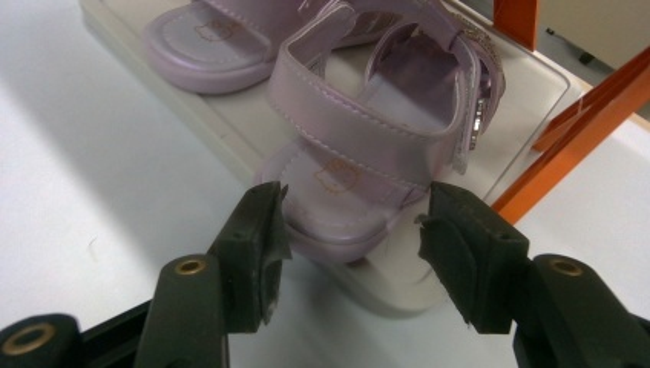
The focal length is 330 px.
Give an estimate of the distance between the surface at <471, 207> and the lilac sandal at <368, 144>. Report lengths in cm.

3.0

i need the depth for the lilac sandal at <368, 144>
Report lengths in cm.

8.9

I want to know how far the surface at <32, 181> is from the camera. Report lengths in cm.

12.5

